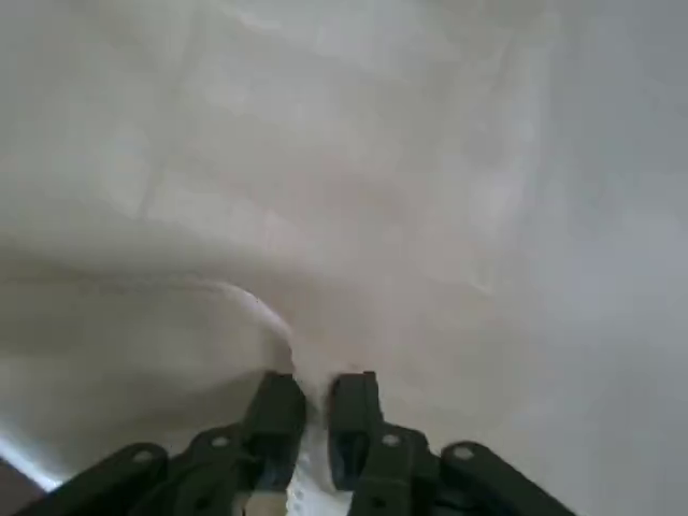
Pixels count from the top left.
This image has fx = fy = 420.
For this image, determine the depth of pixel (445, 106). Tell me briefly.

It's 0.191 m away.

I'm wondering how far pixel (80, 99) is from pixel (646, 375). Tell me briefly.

The distance is about 0.326 m.

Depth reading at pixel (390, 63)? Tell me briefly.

It's about 0.180 m away.

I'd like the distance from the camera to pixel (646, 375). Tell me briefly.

Roughly 0.255 m from the viewpoint.

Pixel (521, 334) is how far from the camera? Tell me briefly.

Around 0.219 m.

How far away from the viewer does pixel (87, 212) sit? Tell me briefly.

I'd say 0.149 m.

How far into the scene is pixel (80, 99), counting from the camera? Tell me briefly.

Looks like 0.145 m.

